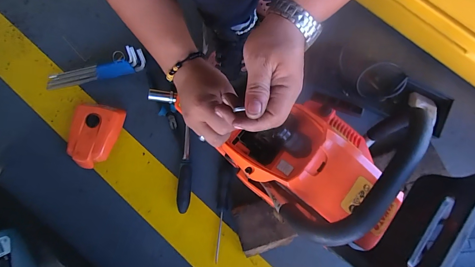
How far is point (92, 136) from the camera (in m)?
0.56
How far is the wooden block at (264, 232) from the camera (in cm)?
53.4
